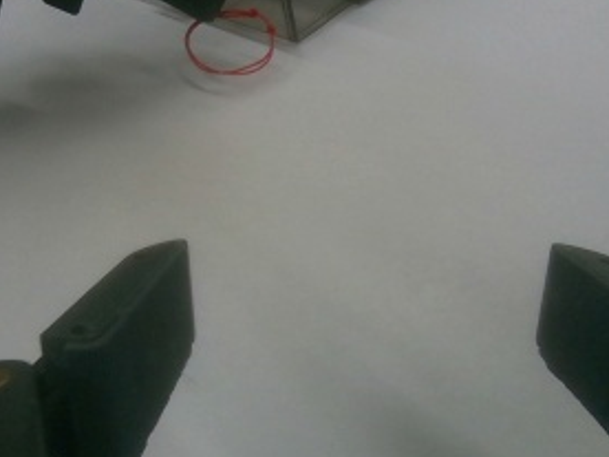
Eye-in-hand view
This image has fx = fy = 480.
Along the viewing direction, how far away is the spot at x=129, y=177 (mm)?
239 millimeters, roughly.
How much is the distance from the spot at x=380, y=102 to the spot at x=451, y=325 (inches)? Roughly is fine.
My estimate is 5 inches.
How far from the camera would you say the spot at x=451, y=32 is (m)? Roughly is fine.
0.28 meters or so.
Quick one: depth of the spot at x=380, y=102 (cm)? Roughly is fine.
Maybe 24 centimeters.
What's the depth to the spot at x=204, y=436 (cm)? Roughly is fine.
15 centimeters from the camera.
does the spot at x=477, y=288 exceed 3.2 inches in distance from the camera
yes
